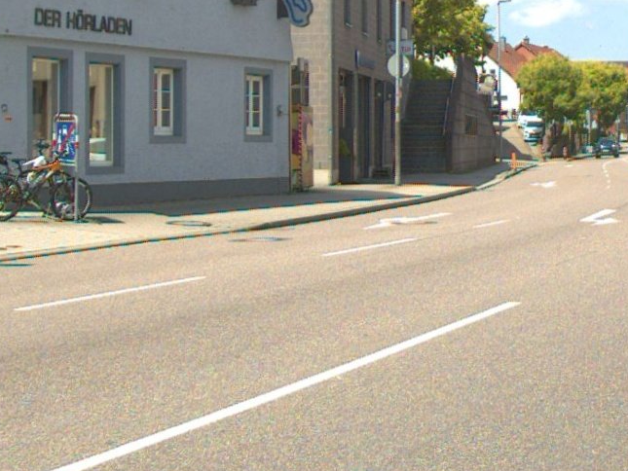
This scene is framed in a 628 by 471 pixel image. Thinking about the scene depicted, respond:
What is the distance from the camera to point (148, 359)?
10.6 meters

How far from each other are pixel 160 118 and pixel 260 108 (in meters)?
3.87

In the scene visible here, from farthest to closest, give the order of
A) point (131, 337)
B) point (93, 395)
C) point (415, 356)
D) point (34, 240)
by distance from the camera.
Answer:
point (34, 240) > point (131, 337) > point (415, 356) > point (93, 395)

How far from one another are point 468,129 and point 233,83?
114 feet

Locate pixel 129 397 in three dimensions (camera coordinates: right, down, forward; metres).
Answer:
(-1.02, 0.86, 9.06)

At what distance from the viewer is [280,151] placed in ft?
112

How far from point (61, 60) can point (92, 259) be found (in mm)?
7863

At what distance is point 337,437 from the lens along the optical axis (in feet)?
25.8

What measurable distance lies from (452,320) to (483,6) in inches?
2436

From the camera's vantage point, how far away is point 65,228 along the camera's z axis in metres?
24.1

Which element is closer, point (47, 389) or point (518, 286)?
point (47, 389)

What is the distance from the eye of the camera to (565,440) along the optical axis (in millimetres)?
7794

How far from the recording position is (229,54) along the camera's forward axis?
1253 inches

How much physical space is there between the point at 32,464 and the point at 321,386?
244 centimetres

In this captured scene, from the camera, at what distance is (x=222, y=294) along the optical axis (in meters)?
14.4

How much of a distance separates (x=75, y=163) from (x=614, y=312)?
1351 centimetres

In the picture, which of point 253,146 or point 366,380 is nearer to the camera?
point 366,380

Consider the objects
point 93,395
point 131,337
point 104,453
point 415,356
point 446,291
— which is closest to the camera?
point 104,453

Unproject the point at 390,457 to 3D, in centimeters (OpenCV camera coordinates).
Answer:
(36, 98, 738)

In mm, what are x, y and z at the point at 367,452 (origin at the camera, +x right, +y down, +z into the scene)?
(259, 977, 7569)

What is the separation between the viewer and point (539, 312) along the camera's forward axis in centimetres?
1287

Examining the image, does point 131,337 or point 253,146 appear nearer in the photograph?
point 131,337

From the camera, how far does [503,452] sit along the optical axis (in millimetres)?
7528
